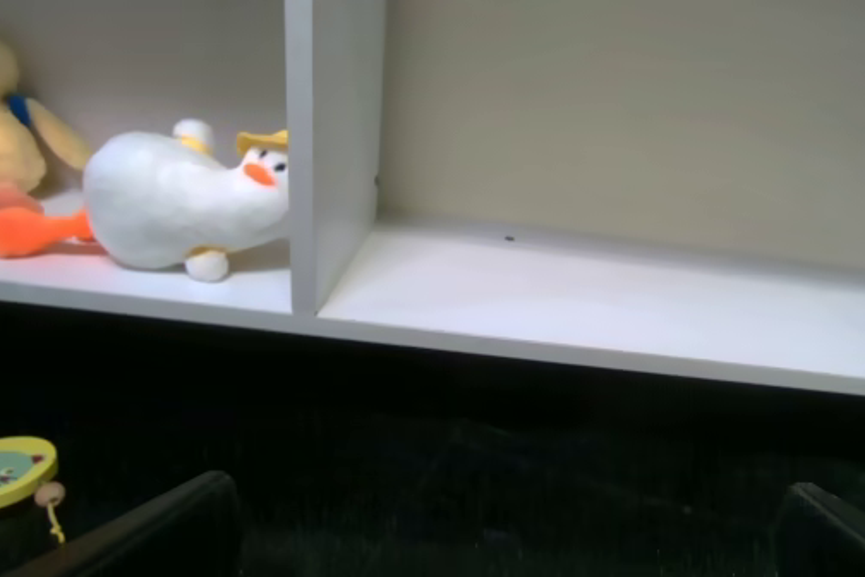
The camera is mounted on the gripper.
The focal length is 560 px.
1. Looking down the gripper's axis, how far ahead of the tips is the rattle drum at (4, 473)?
It's 13.1 cm.
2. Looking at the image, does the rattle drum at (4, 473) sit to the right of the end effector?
No
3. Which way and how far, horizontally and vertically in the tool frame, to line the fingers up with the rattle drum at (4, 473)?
It's 25.6 cm left and 12.9 cm down in the gripper's frame.
